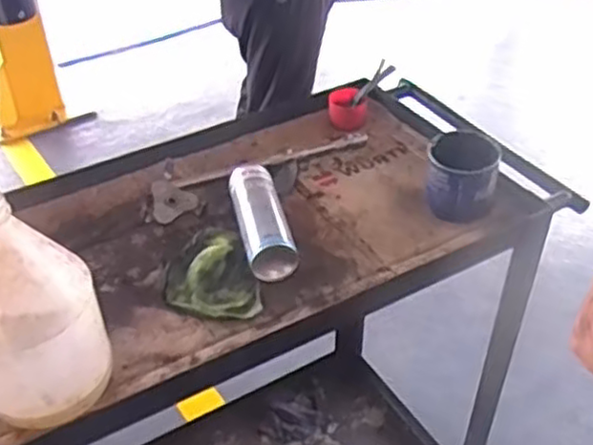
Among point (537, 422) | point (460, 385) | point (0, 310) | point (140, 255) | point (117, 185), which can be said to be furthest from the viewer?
point (460, 385)

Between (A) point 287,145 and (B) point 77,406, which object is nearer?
(B) point 77,406

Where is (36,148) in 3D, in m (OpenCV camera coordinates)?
(-0.958, -0.273, 2.593)

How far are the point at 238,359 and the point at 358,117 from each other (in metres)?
0.54

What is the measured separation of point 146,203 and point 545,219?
1.906 ft

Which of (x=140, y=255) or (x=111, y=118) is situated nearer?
(x=140, y=255)

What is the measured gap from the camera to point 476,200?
3.341 ft

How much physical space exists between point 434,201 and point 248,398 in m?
0.84

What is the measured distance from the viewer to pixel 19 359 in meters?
0.68

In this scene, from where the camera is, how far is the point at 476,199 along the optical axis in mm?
1018

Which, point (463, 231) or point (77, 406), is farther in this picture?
point (463, 231)

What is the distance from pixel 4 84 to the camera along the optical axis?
2583 mm

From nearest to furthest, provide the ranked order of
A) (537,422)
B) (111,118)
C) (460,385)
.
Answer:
(537,422), (460,385), (111,118)

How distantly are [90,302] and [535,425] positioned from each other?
1145 millimetres

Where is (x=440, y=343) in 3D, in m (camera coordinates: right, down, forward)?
(0.373, 0.312, 1.843)

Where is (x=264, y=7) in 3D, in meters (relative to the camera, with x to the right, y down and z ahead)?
(-0.074, -0.490, 1.613)

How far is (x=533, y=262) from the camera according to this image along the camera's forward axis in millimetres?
1073

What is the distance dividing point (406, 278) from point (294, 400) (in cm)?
83.6

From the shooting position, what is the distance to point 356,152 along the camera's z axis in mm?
1172

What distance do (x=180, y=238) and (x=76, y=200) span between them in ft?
0.64

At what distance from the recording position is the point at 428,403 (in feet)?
5.85

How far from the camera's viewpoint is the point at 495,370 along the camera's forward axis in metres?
1.25

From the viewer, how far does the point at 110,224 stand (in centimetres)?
105.0
